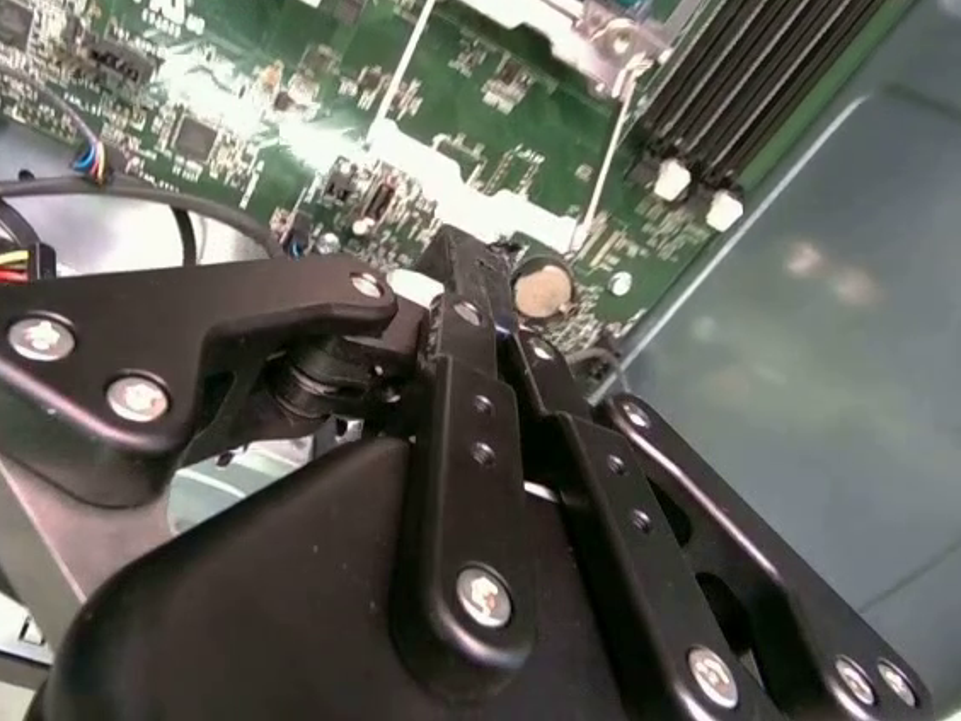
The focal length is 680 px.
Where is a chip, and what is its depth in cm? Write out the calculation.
Pixel: (9, 16)
Opposite edges: (3, 41), (16, 1)
Span in the image = sqrt((16 - 3)^2 + (41 - 1)^2) = 42 px
True span ≈ 1.2 cm
Distance = focal length * true span / span in the image = 680 * 1.2 / 42 = 19.4 cm
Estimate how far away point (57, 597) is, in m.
0.062
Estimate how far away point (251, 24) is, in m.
0.190
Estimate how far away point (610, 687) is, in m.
0.069
